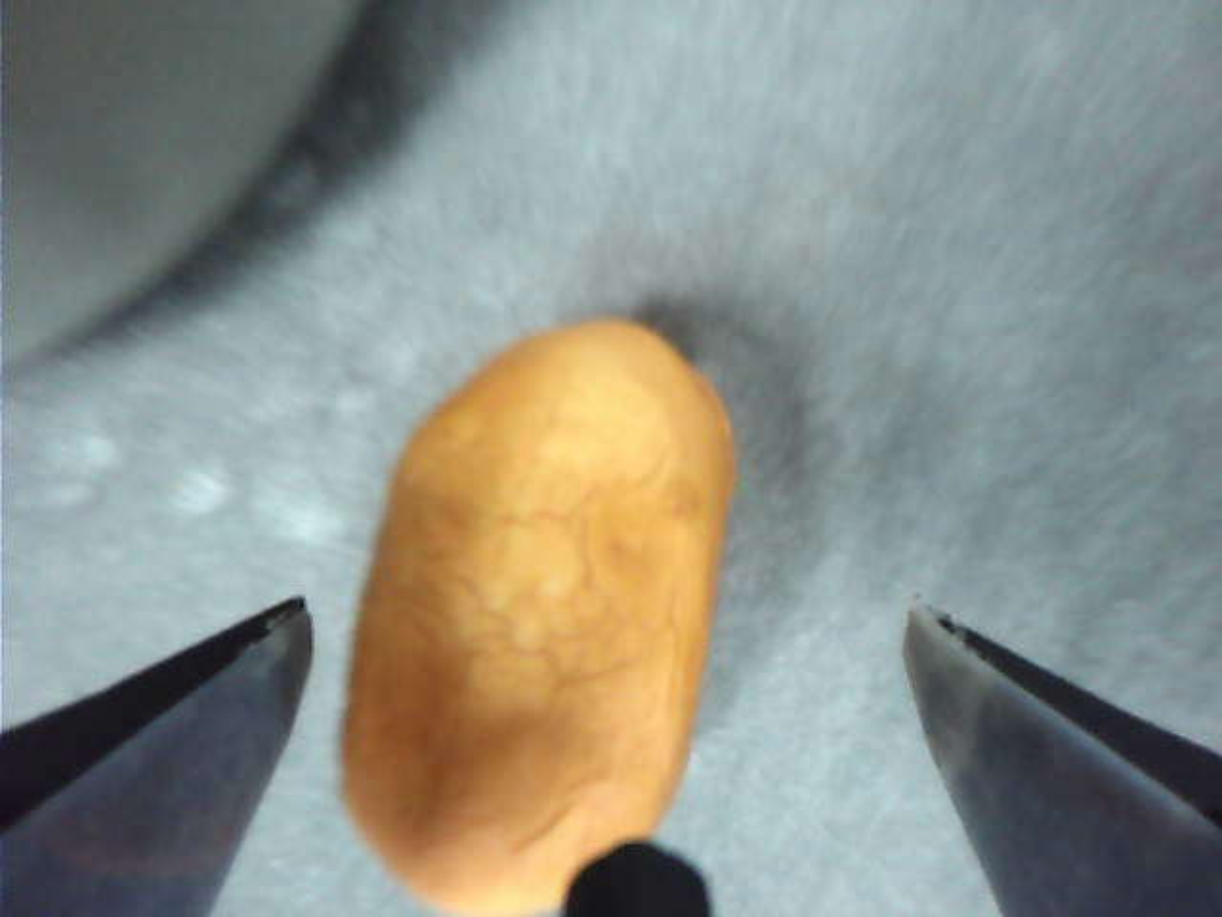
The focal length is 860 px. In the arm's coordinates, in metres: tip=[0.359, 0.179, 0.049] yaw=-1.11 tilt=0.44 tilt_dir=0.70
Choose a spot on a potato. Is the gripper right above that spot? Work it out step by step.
Potato: pixel (543, 612)
Going straight down, the gripper lands at: (625, 622)
Offset right in the image ≈ -0.009 m
Offset up in the image ≈ 0.004 m
Image right, in the arm's axes = (cos(yaw), sin(yaw)) = (cos(-1.11), sin(-1.11)) = (0.445, -0.896)
Image up, in the arm's axes = (-sin(yaw), cos(yaw)) = (0.896, 0.445)
Move = offset right × image right + offset up × image up = -0.009 × (0.445, -0.896) + 0.004 × (0.896, 0.445) = (0.000, 0.010) m
New position = tip + move = (0.359, 0.179) + (0.000, 0.010) = (0.359, 0.189) m
Distance to move = √(0.000² + 0.010²) = 0.010 m
Lined up (within 0.02 m)? 0.010 < 0.02, so yes
